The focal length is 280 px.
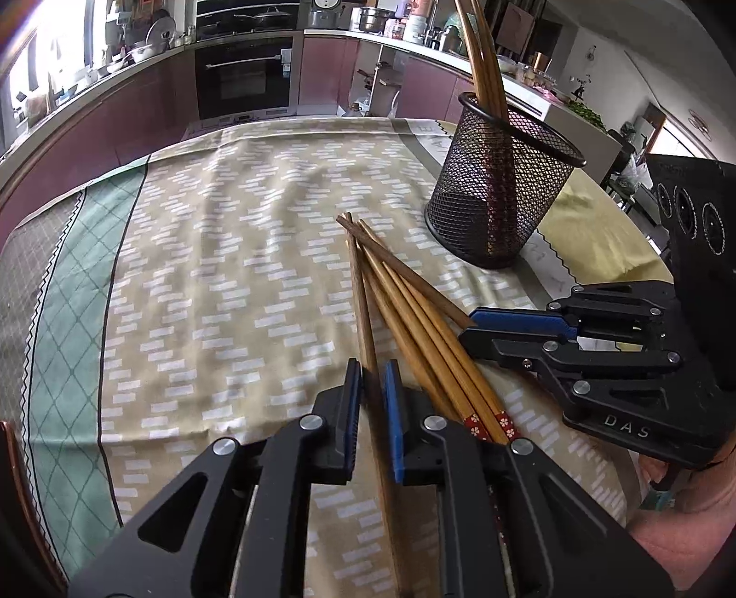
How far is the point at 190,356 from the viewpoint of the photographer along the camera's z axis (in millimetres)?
116

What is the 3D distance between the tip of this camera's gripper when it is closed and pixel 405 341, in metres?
0.02

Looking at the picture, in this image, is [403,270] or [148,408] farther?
[403,270]

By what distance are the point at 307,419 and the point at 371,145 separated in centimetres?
26.7

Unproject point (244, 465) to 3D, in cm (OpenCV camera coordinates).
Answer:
(-3.7, 4.9, 6.6)

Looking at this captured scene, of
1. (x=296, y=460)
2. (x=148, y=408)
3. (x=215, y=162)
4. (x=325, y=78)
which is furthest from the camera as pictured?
(x=325, y=78)

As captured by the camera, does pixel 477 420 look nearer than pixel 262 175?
Yes

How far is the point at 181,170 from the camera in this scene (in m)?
0.20

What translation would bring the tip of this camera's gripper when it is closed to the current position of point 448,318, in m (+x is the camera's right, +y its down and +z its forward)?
(0.044, -0.023, 0.024)

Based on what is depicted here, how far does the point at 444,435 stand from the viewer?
2.91 inches

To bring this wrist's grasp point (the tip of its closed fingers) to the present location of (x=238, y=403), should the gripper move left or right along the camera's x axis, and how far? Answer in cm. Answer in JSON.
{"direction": "left", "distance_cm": 5.9}

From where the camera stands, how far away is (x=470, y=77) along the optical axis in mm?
710

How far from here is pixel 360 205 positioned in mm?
200

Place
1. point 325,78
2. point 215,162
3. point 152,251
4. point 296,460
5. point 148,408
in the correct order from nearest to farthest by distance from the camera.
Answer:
1. point 296,460
2. point 148,408
3. point 152,251
4. point 215,162
5. point 325,78

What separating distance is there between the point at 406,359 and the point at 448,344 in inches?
0.92

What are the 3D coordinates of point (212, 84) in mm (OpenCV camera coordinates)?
(-1204, -1612, 1433)

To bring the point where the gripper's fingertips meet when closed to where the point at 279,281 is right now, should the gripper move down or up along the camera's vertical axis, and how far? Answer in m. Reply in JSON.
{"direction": "up", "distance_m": 0.044}

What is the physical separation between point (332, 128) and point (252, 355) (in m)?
0.25

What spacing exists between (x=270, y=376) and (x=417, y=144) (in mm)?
280

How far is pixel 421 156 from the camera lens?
26.7 centimetres

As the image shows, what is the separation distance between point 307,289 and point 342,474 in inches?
4.06

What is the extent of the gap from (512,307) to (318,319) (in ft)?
0.40

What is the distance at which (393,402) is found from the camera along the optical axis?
94 millimetres

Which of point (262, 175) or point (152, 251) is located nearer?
point (152, 251)

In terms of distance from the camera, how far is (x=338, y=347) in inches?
5.32

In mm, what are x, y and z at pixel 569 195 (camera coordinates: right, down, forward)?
(271, -140, 299)

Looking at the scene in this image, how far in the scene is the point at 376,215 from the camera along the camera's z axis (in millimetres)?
197
